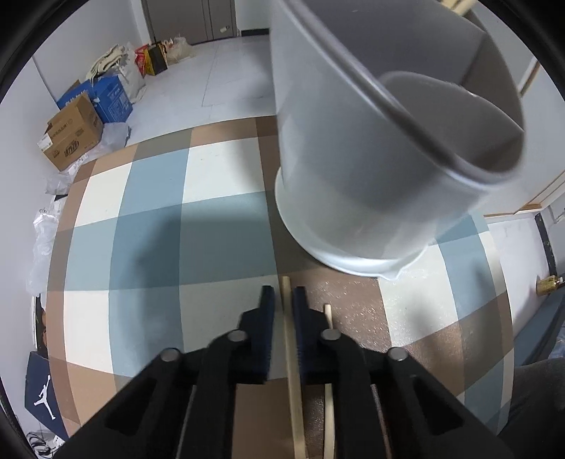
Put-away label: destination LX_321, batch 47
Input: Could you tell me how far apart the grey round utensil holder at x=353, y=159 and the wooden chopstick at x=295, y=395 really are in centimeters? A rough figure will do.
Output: 12
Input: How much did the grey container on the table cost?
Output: I can't tell its price from a photo.
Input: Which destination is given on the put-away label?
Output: LX_321
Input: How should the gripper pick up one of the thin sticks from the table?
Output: Grip it gently near its middle and lift it slowly so that it doesn't snap or roll away.
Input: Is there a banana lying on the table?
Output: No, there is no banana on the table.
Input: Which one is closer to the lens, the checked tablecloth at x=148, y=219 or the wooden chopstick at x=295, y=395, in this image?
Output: wooden chopstick
